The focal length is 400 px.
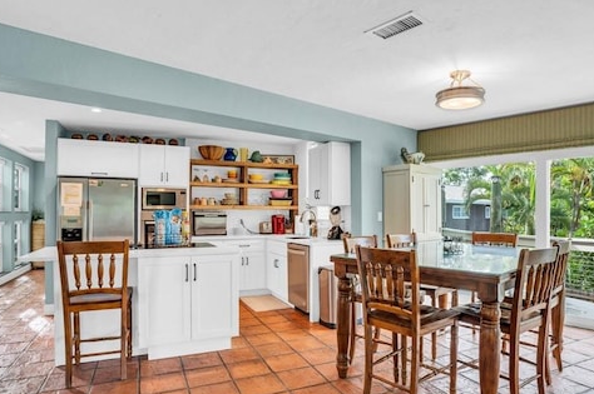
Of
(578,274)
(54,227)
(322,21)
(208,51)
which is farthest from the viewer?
(54,227)

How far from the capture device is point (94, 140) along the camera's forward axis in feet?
17.7

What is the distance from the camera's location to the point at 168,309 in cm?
334

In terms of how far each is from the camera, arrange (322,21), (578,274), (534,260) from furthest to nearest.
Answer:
(578,274) → (322,21) → (534,260)

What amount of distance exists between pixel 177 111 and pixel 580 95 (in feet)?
12.4

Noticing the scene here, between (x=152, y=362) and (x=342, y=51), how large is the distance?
9.36 feet

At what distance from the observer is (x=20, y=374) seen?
3.05 meters

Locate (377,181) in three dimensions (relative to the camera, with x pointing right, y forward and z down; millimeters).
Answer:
(1041, 5101, -189)

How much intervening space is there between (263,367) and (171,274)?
41.9 inches

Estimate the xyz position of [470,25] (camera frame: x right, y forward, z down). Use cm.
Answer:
(110, 252, -108)

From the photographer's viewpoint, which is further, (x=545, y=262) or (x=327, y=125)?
(x=327, y=125)

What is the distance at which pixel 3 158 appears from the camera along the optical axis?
7038mm

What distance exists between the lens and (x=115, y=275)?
322 centimetres

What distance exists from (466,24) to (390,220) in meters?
2.87

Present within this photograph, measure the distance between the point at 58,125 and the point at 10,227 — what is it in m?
3.46

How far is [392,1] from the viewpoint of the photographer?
7.55 ft

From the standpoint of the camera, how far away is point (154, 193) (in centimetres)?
561

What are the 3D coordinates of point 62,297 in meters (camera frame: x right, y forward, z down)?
(-1.64, 2.91, 0.71)

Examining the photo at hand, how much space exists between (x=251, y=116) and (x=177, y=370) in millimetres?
2288

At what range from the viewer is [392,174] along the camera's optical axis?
502 cm

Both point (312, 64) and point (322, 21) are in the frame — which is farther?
point (312, 64)

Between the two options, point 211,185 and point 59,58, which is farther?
point 211,185

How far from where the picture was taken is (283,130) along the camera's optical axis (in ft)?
14.2
